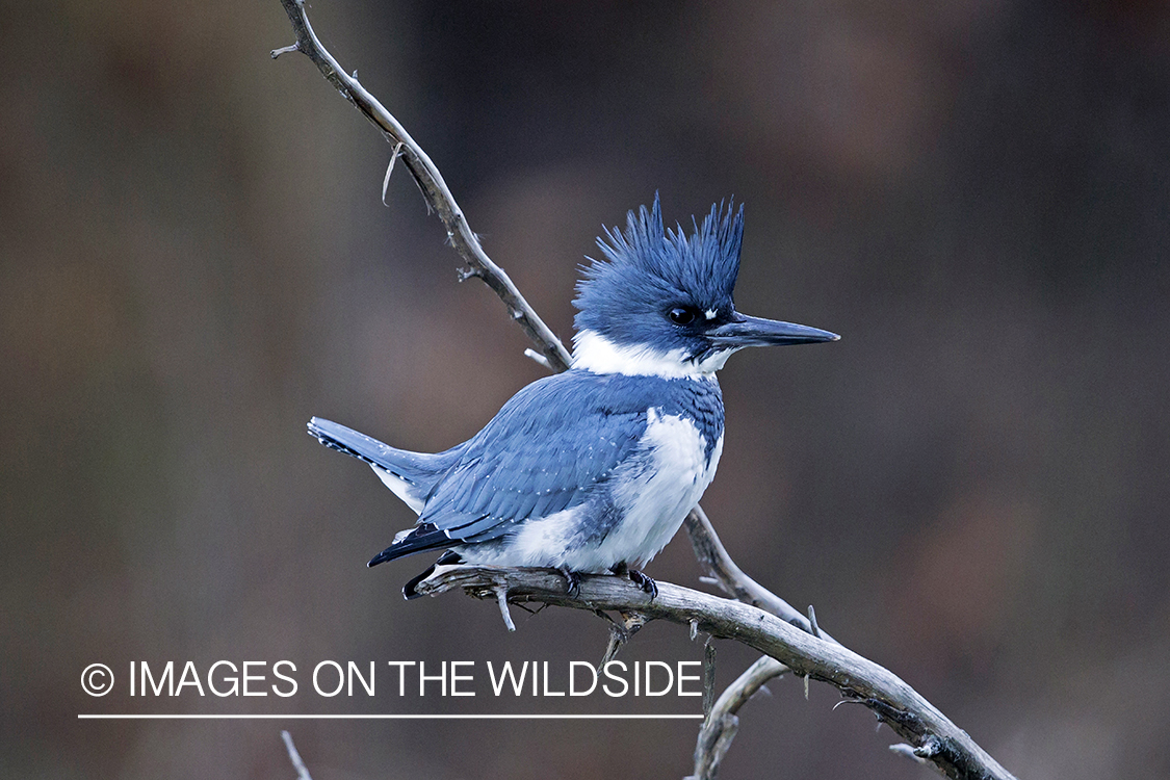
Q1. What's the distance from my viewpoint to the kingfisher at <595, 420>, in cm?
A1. 68.7cm.

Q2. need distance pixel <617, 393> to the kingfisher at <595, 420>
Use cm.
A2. 1.6cm.

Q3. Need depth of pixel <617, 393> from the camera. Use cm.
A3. 69.0cm.

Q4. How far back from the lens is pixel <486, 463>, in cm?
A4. 68.9cm.

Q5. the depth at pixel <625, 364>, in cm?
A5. 69.7cm.

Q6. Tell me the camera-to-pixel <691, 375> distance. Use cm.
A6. 69.9cm.

